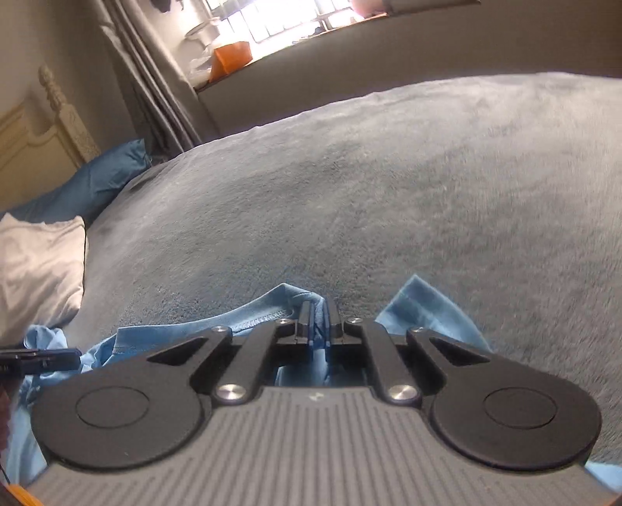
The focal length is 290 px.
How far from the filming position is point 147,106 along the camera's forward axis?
1.13 meters

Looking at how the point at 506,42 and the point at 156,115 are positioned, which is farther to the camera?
the point at 156,115

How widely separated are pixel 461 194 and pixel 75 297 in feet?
1.57

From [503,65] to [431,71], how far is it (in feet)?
0.92

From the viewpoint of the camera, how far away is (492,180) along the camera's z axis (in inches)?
6.51

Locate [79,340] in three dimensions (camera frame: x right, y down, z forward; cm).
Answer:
(-25.8, 10.4, 22.3)

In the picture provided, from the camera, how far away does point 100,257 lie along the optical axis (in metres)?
0.39

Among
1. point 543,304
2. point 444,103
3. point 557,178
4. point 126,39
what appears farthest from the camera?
point 126,39

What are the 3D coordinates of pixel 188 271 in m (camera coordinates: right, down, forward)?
(-0.110, 0.023, 0.231)

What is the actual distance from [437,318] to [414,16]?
1.10 meters

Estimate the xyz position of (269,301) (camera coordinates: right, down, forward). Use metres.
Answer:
(-0.024, 0.029, 0.146)

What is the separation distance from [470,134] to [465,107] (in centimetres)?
7.5

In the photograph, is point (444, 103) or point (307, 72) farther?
point (307, 72)

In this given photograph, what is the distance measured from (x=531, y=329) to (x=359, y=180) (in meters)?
0.17

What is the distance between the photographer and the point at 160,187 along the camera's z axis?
532 mm

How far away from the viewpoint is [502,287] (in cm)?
11.2

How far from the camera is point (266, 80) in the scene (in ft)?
3.69

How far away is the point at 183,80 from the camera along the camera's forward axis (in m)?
1.23

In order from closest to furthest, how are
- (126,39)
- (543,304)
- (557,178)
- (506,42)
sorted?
1. (543,304)
2. (557,178)
3. (506,42)
4. (126,39)

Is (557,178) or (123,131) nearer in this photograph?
(557,178)

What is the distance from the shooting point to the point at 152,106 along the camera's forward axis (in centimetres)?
113.1

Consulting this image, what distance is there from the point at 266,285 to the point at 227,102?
1361 millimetres

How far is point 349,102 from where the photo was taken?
430 mm
